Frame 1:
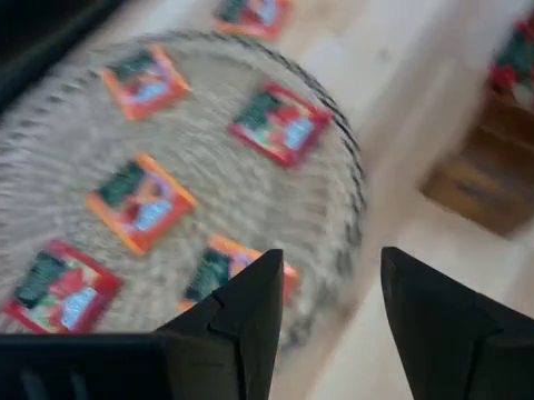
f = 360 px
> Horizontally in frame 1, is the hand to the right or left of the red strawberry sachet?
Right.
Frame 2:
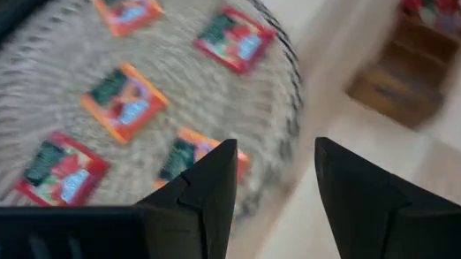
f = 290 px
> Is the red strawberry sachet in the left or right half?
Left.
